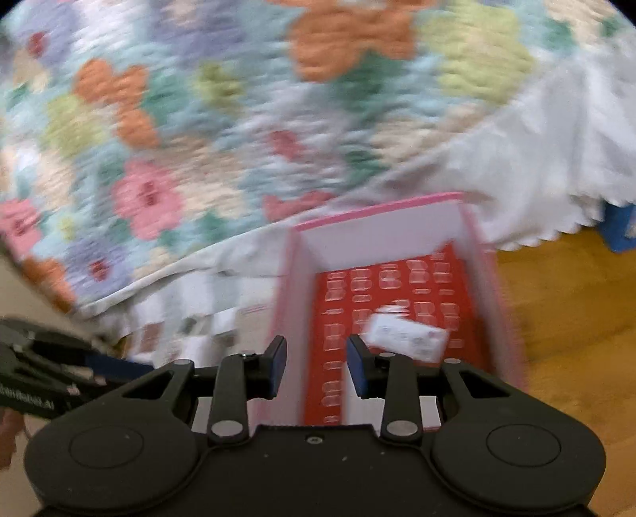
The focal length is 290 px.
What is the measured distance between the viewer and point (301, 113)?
0.791ft

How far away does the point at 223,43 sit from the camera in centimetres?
19.0

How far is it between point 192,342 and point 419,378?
40.0cm

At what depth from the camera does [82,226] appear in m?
0.429

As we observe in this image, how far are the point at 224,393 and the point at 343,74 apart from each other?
0.808ft

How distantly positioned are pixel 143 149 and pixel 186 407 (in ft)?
1.304

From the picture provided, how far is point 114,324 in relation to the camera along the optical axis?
586 mm

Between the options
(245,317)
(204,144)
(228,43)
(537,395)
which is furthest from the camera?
(245,317)

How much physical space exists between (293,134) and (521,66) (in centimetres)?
25.6

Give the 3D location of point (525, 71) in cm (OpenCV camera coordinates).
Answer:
(21.9, -21.2, 19.0)

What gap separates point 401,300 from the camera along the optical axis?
1.122ft

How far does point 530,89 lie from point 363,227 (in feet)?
0.866

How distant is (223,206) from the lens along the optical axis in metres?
0.408

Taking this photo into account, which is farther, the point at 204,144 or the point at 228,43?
the point at 204,144

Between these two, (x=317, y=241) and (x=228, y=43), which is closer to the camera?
(x=228, y=43)

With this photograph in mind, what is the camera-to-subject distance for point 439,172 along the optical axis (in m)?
0.291

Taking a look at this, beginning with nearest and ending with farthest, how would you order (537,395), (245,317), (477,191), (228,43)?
(228,43), (537,395), (477,191), (245,317)

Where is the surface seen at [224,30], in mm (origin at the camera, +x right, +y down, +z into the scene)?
(-75, -207, 177)

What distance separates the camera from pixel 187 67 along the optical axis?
224 millimetres

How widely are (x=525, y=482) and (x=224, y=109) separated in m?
0.335

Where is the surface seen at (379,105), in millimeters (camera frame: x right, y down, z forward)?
(61, -159, 238)

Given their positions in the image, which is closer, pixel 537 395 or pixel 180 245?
pixel 537 395

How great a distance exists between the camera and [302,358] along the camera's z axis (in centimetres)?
31.9
